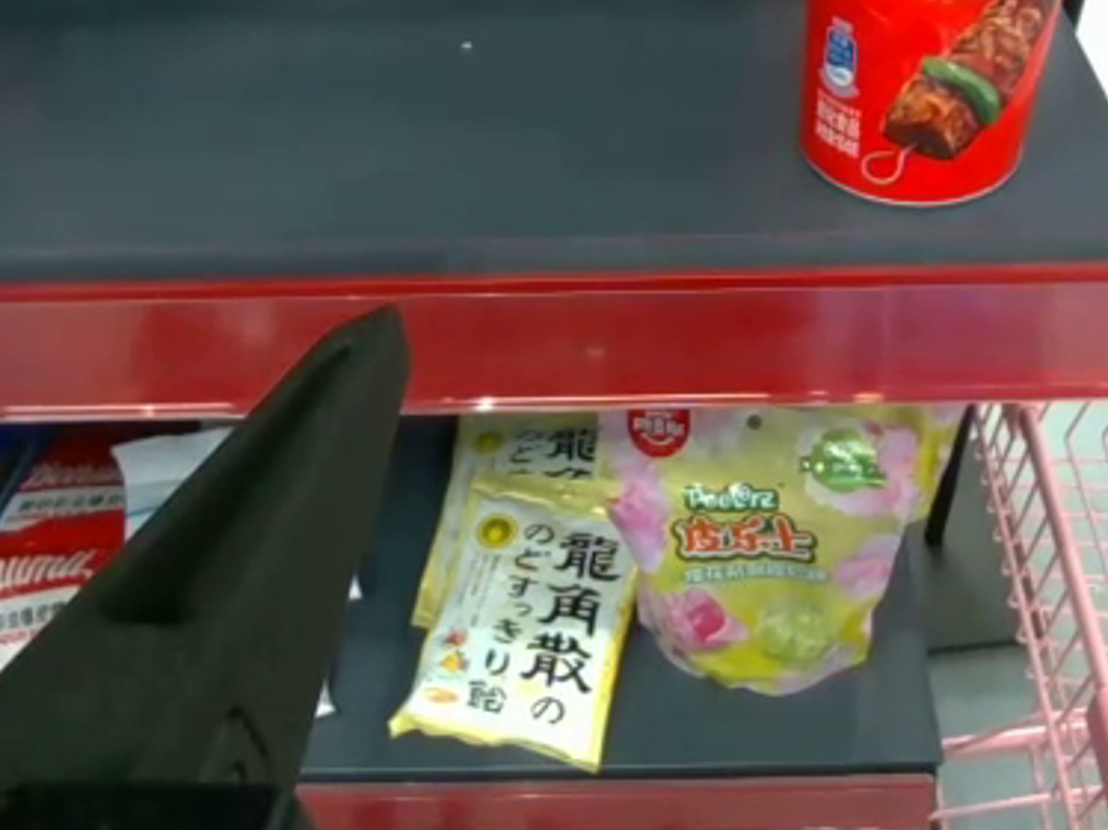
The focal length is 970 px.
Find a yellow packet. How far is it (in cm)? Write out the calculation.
Location: (516, 668)
Endpoints: (494, 743), (550, 482)
Apparent span = √((550 - 494)² + (743 - 482)²) = 267 px
Physical span ≈ 18.0 cm
Depth = focal length × physical span / apparent span = 970 × 18.0 / 267 = 65.4 cm
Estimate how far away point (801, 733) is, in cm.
59.2
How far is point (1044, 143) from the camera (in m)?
0.296
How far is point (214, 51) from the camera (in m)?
0.346
